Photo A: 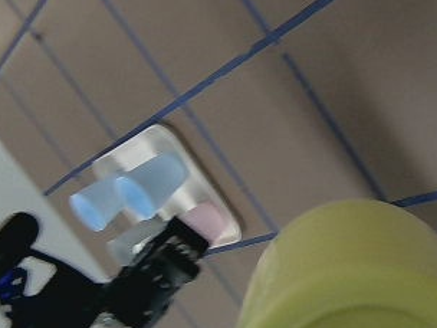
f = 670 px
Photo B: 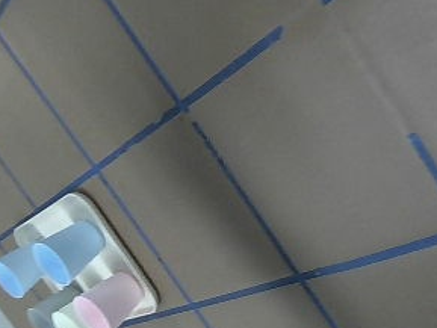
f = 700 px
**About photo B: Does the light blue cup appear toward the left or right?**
Left.

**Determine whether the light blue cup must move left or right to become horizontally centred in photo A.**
Right.

